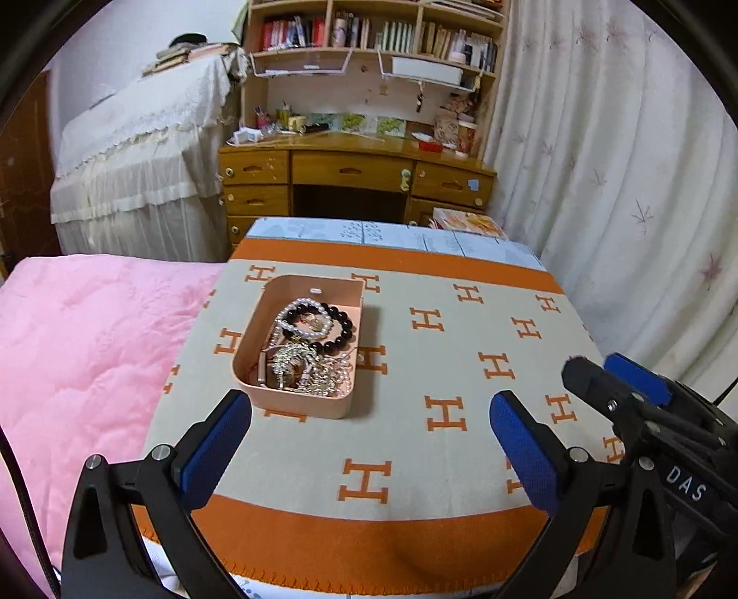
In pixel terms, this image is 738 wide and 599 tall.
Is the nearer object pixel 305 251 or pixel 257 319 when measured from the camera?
pixel 257 319

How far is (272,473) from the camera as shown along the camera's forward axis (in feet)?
0.75

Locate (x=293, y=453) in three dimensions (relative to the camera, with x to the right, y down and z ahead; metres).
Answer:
(-0.072, 0.138, 0.248)

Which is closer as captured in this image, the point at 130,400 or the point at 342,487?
the point at 342,487

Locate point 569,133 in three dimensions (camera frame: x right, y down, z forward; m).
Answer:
(0.584, -0.518, 0.536)

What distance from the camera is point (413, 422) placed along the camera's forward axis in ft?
0.94

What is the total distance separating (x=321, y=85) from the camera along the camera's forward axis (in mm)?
1160

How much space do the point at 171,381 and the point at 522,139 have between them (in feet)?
4.13

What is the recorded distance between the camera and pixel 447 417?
0.29m

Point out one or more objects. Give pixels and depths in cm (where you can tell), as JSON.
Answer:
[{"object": "white curtain", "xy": [622, 161]}, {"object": "dark bead bracelet", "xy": [339, 330]}, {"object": "pearl bracelet", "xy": [306, 330]}, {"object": "peach-coloured open box", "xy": [265, 302], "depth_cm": 35.1}, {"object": "wooden desk", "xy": [355, 170], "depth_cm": 103.0}, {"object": "pink quilt", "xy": [78, 360]}]

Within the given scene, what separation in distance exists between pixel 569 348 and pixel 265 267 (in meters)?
0.53

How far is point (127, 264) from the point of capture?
633 mm

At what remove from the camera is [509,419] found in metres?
0.09

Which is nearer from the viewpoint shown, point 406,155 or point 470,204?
point 406,155

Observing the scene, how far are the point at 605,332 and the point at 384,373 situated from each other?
21.31 inches

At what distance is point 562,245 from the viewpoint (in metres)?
0.63

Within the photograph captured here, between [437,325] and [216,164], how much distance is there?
1.23 m

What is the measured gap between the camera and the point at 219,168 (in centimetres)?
100.8
